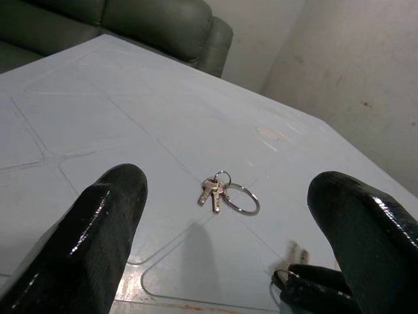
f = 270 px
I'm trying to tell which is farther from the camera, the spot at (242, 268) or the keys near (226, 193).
The keys near (226, 193).

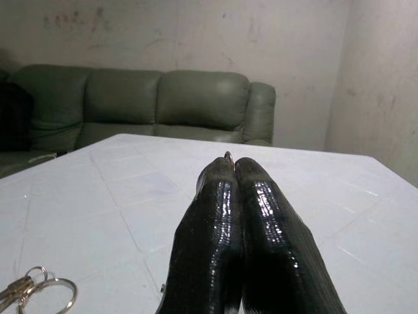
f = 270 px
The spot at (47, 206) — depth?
About 358 millimeters.

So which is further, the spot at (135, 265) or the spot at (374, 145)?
The spot at (374, 145).

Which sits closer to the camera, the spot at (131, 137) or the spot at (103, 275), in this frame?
The spot at (103, 275).

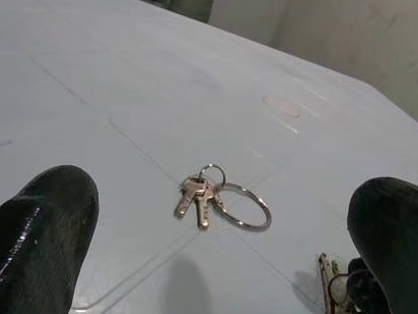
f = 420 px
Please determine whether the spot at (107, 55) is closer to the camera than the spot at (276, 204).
No.

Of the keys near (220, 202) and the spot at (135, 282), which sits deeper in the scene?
The keys near (220, 202).

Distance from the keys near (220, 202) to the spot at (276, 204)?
About 52 millimeters.

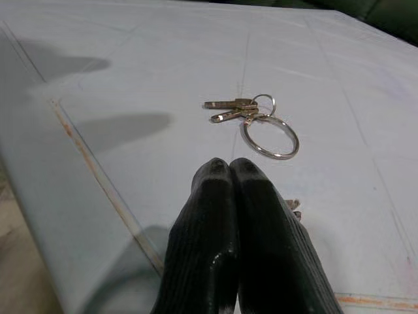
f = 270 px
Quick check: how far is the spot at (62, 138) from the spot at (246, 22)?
About 306 millimeters.

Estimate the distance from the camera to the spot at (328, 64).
About 324 millimeters.

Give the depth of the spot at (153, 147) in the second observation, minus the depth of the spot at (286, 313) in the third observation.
522 millimeters.

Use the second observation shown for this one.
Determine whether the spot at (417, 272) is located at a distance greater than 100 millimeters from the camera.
Yes.

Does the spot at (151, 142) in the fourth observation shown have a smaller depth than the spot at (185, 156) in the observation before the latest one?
Yes.

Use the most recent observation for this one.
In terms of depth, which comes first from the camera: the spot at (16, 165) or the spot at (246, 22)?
The spot at (16, 165).

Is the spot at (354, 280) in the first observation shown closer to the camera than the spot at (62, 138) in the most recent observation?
Yes.

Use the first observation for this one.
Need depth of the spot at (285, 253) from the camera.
About 218 millimeters.

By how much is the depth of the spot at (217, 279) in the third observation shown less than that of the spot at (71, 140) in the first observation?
35 millimeters.

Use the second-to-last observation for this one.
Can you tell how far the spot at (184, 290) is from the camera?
About 186 millimeters.

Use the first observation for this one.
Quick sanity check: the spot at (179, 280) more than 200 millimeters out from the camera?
No.

